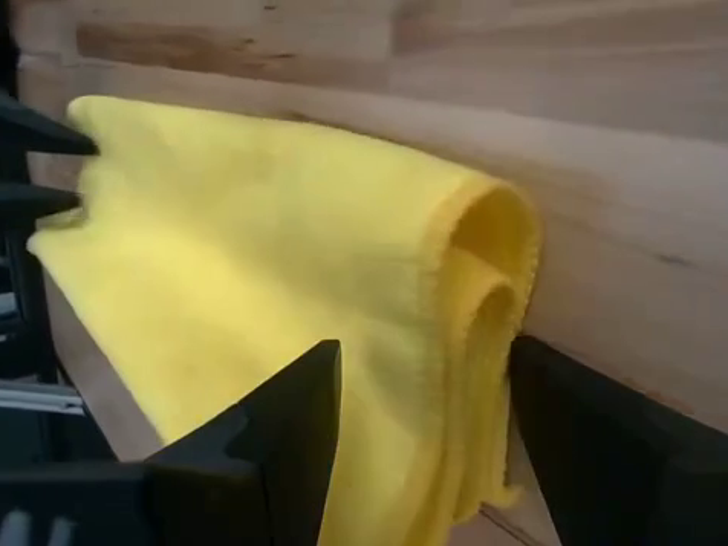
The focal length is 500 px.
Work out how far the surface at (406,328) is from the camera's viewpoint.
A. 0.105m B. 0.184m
A
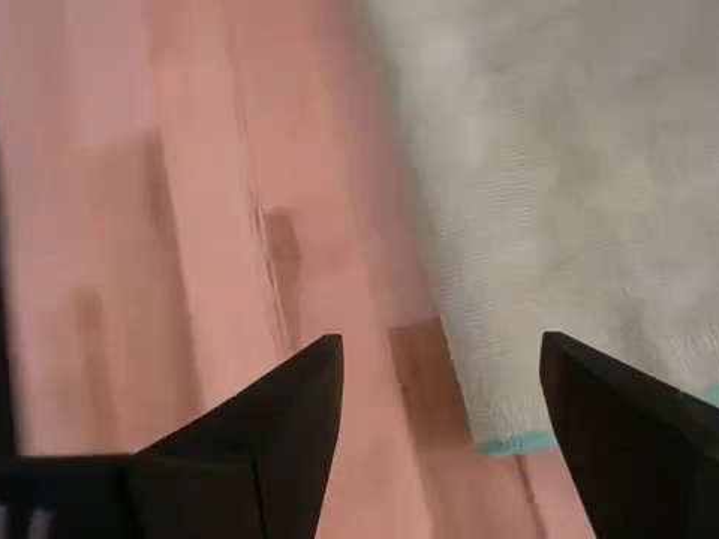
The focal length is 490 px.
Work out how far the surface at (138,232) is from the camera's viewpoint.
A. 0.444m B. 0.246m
B
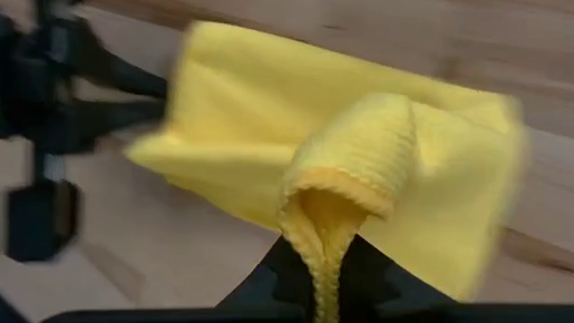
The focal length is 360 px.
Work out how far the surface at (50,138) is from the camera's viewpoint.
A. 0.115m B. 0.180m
B
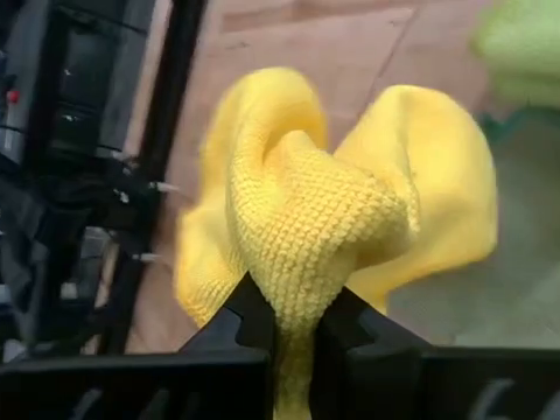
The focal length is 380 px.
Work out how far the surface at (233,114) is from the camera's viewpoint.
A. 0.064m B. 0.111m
B
